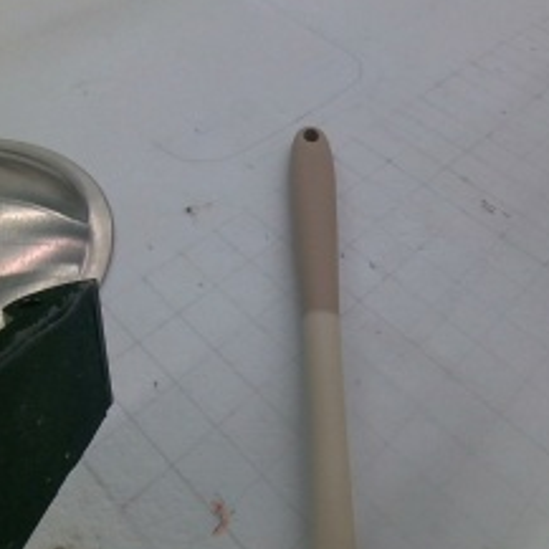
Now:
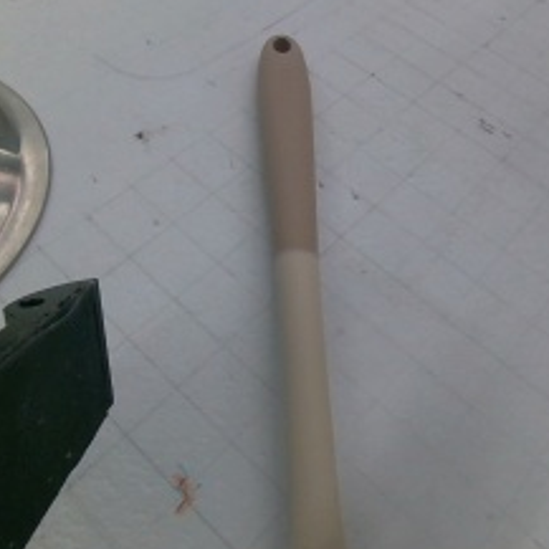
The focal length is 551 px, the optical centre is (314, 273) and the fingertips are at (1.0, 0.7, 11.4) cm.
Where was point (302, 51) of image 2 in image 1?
[328, 140]
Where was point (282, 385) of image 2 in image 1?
[307, 427]
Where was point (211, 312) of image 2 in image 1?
[246, 362]
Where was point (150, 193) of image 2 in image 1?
[196, 259]
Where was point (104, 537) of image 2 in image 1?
out of view
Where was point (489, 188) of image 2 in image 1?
[489, 261]
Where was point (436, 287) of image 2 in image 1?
[441, 346]
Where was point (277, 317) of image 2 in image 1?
[302, 368]
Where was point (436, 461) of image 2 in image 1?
[439, 498]
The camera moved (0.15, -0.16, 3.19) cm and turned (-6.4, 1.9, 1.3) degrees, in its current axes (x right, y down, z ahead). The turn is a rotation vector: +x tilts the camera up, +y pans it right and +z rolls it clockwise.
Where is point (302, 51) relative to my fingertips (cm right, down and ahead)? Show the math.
In image 1: (328, 140)
Lens distortion: small
Corrected for the turn = (328, 140) rotated by (6.4, -1.9, -1.3) degrees = (306, 73)
Parallax in y = 73 - 51 = 22 px
Pixels from centre = 73 - 273 = -200 px
Depth = (focal length × move down - pixels from centre × move ahead) / parallax = (551 × (-0.16) - (-200) × 3.19) / 22 = (-88.16 - (-638)) / 22 = 549.84 / 22 = 25.0 cm
Right of the camera = (x - centre x) × depth / focal length = (302 - 314) × 25.0 / 551 = -0.5 cm
Down from the camera = (y - centre y) × depth / focal length = (51 - 273) × 25.0 / 551 = -10.1 cm
From the fingertips = (right, down, depth) - fingertips = (-0.5, -10.1, 25.0) - (1.0, 0.7, 11.4) = (-1.5, -10.8, 13.6) cm
Between the fingers? no
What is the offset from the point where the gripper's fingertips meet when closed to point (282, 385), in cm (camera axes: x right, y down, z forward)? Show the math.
In image 1: (307, 427)
Lens distortion: small
Corrected for the turn = (307, 427) rotated by (6.4, -1.9, -1.3) degrees = (292, 363)
Parallax in y = 363 - 385 = -22 px
Pixels from centre = 363 - 273 = 90 px
Depth = (focal length × move down - pixels from centre × move ahead) / parallax = (551 × (-0.16) - 90 × 3.19) / (-22) = (-88.16 - 287.1) / (-22) = -375.26 / (-22) = 17.1 cm
Right of the camera = (x - centre x) × depth / focal length = (282 - 314) × 17.1 / 551 = -1.0 cm
Down from the camera = (y - centre y) × depth / focal length = (385 - 273) × 17.1 / 551 = 3.5 cm
From the fingertips = (right, down, depth) - fingertips = (-1.0, 3.5, 17.1) - (1.0, 0.7, 11.4) = (-2.0, 2.8, 5.7) cm
Between the fingers? no
